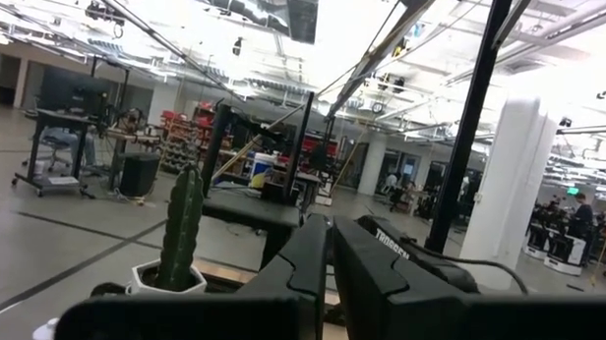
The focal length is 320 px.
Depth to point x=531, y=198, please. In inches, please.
About 130.7 inches.

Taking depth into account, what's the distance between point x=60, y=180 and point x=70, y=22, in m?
2.456 metres

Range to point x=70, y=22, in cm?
It's about 433.1 centimetres away.

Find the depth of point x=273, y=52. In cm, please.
448.4 centimetres, roughly.

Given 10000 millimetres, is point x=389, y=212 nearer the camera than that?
Yes

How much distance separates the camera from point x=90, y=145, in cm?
Depth: 384.8 centimetres.

